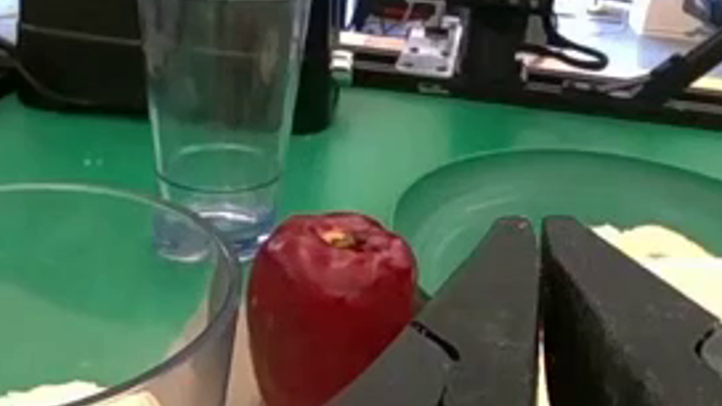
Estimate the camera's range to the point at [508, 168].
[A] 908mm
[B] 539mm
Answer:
B
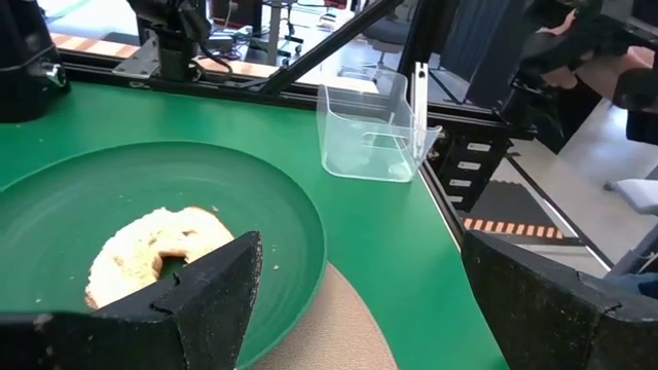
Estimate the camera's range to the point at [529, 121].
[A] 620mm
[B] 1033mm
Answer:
A
